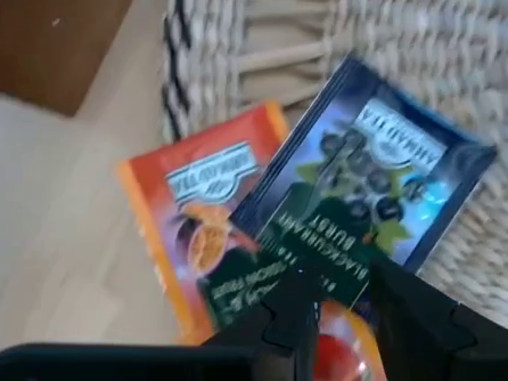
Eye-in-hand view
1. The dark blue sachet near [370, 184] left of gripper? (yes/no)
no
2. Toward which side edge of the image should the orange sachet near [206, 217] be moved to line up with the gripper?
right
